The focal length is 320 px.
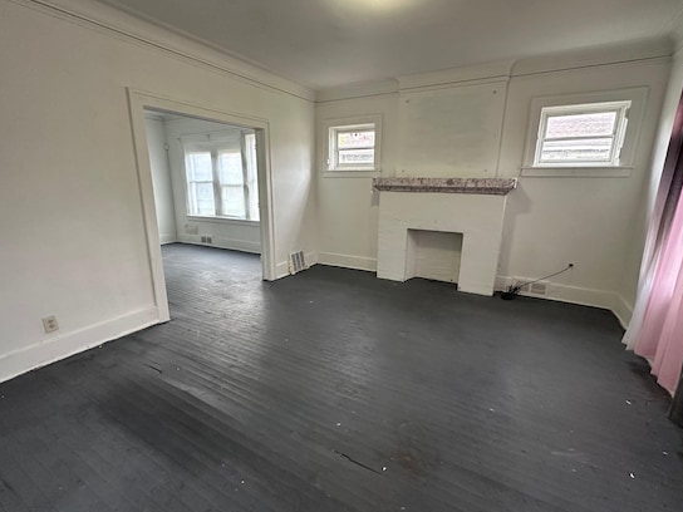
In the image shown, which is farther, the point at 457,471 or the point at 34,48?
the point at 34,48

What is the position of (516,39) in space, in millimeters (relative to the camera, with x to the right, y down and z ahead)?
(1608, -1985, 2975)

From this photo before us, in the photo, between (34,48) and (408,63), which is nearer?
(34,48)

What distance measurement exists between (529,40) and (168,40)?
10.7 ft

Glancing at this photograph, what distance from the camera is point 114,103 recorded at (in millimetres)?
2550

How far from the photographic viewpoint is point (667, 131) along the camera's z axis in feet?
9.12

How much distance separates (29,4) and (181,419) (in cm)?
280

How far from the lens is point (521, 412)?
1938 mm

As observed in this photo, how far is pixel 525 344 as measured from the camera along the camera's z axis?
9.02 feet

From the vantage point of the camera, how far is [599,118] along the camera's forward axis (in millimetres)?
3365

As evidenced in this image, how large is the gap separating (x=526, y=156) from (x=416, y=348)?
259cm

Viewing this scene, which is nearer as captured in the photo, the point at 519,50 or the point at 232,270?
the point at 519,50

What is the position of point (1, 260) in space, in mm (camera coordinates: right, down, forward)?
(-2235, 30, 2105)

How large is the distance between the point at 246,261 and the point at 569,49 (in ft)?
16.4

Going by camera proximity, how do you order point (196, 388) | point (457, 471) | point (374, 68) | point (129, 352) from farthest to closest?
point (374, 68)
point (129, 352)
point (196, 388)
point (457, 471)

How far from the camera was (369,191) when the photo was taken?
4.68 m

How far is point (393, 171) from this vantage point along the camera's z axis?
4.46 metres

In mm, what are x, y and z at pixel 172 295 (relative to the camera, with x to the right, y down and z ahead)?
(-2013, 474, 3818)

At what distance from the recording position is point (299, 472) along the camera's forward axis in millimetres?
1511

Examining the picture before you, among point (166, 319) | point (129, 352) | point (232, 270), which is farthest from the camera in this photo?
point (232, 270)

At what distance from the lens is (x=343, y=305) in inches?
140

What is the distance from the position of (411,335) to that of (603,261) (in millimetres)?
2363

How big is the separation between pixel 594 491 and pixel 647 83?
3593 millimetres
